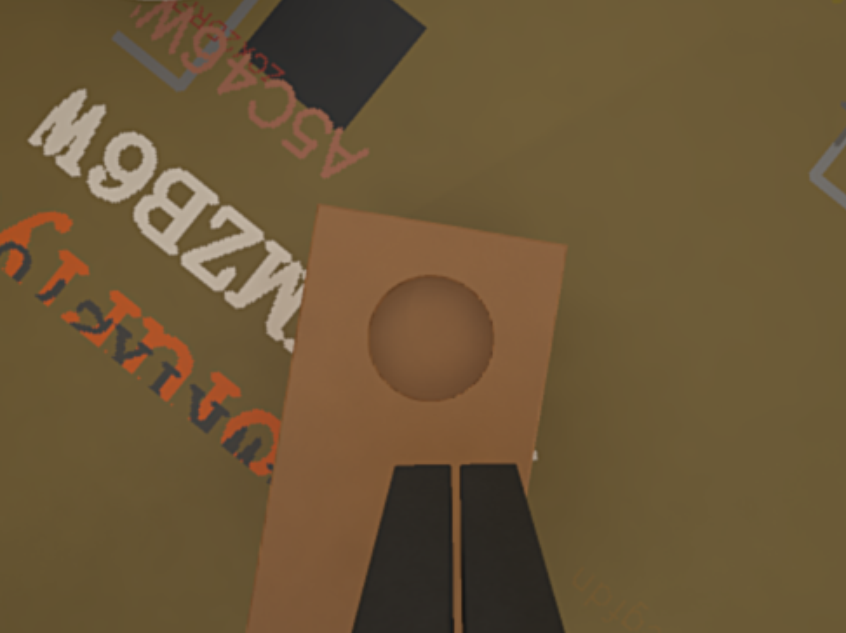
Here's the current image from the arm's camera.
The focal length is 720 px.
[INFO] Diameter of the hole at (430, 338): 2 cm
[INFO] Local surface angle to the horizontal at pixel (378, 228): 0°
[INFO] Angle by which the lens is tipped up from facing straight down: 4°
